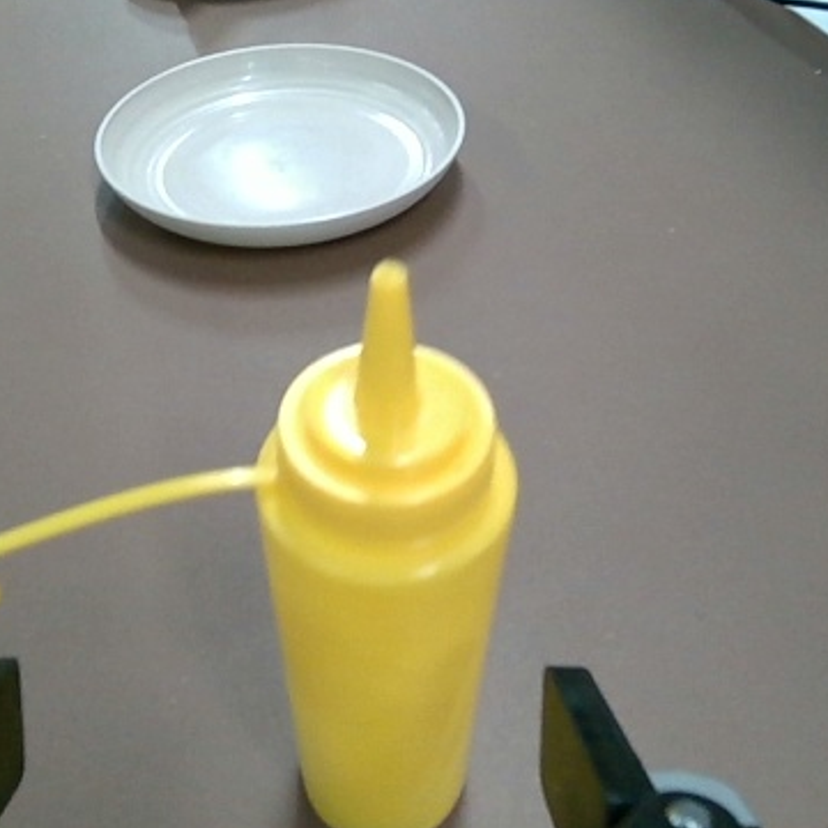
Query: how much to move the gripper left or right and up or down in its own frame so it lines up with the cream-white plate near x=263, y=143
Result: 3.5 centimetres left and 14.3 centimetres up
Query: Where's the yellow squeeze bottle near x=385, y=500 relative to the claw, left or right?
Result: Right
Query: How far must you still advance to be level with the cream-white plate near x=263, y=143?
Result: 36.7 centimetres
